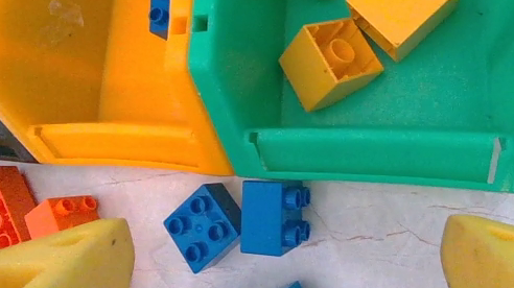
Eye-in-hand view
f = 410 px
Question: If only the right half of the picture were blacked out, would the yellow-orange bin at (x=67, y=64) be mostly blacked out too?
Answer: no

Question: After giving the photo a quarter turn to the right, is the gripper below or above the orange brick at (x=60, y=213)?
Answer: below

